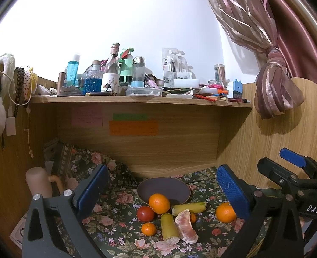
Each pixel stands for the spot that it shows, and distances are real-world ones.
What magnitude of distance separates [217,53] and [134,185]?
0.785 m

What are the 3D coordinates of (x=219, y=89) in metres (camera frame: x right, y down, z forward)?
(0.211, -0.135, 0.398)

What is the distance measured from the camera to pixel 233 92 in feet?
1.418

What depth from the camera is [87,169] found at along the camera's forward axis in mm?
386

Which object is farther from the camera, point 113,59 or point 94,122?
point 94,122

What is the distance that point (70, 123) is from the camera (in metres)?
0.471

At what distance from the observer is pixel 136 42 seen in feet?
1.601

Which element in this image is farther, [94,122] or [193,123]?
[193,123]

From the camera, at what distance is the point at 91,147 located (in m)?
0.507

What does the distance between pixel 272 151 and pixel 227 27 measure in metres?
0.462

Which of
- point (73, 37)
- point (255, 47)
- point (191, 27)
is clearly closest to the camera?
point (255, 47)

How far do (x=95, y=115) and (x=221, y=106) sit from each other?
584 mm

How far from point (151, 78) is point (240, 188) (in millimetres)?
452

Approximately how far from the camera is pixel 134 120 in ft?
1.736

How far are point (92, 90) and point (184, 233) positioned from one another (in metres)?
0.439

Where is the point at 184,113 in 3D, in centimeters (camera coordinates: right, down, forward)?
(11.6, -6.9, 56.7)

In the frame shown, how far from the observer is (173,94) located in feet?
1.109

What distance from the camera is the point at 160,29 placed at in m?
0.496

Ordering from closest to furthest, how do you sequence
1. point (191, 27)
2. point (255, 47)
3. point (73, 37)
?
point (255, 47)
point (73, 37)
point (191, 27)

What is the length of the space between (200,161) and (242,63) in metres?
0.525

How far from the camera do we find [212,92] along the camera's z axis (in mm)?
397

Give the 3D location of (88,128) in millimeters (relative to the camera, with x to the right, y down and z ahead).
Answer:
(-295, -2, 494)

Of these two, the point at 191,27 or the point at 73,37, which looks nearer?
the point at 73,37
